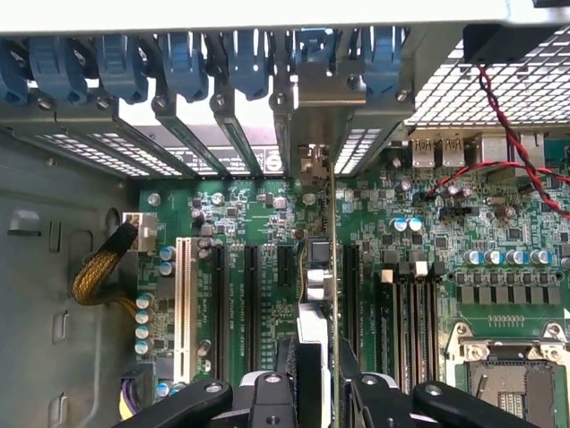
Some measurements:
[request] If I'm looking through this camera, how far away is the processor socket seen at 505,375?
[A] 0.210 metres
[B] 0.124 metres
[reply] A
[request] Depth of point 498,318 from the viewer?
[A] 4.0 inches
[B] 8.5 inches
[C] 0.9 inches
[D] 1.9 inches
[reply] B
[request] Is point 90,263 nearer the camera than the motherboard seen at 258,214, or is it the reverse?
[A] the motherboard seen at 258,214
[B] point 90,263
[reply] B
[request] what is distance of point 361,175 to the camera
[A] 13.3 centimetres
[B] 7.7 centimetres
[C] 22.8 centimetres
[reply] C
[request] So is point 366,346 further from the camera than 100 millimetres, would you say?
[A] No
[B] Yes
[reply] B
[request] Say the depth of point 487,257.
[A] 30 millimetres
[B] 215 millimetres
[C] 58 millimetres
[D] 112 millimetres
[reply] B
